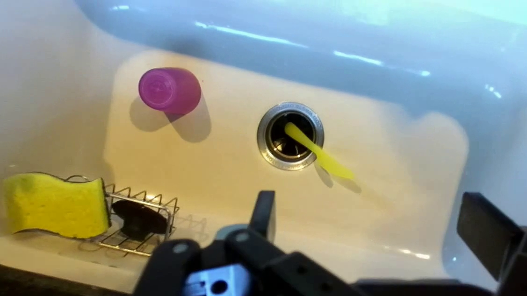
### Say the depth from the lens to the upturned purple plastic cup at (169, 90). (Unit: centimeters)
Relative to the camera, the upturned purple plastic cup at (169, 90) sits at a depth of 47.7 cm.

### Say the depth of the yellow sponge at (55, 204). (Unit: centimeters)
Relative to the camera, the yellow sponge at (55, 204) sits at a depth of 42.3 cm.

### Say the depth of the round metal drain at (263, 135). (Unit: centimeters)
Relative to the camera, the round metal drain at (263, 135) sits at a depth of 57.9 cm.

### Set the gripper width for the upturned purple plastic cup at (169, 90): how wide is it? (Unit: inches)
The real-world width of the upturned purple plastic cup at (169, 90) is close to 3.8 in.

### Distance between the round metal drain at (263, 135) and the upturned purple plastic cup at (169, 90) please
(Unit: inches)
The round metal drain at (263, 135) and the upturned purple plastic cup at (169, 90) are 6.6 in apart.

